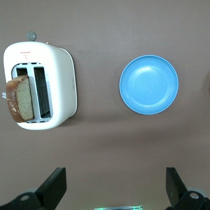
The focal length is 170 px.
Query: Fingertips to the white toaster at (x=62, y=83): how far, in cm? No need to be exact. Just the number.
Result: 34
